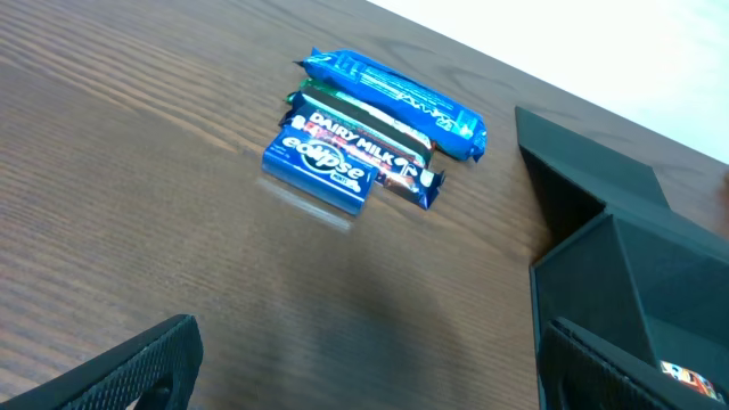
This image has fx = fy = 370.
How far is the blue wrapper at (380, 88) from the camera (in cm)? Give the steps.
Actual span ≈ 18.2 cm
Opposite edges: (312, 50), (484, 146)
Span in pixels = √((484 − 312)² + (146 − 50)²) = 197 px
Distance from the camera = focal length × actual span ÷ span in pixels = 370 × 18.2 ÷ 197 = 34.2 cm
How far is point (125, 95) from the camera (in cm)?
27.2
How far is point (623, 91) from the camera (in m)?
0.541
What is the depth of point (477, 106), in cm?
43.1
